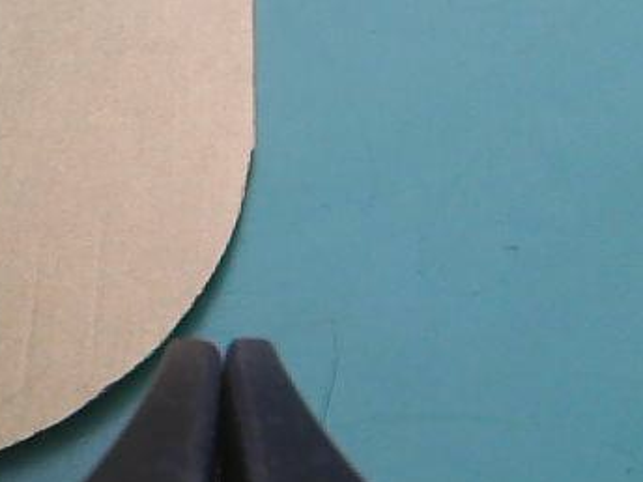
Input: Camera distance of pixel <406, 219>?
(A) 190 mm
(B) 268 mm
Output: B
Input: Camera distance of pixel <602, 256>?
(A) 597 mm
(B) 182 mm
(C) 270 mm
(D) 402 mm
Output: C
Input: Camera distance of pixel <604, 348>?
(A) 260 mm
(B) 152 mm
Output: A
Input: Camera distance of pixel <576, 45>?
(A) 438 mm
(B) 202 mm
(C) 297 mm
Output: C
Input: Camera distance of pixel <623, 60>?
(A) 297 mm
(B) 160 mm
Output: A
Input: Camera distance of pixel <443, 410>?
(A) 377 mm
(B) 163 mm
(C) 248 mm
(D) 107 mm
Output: C
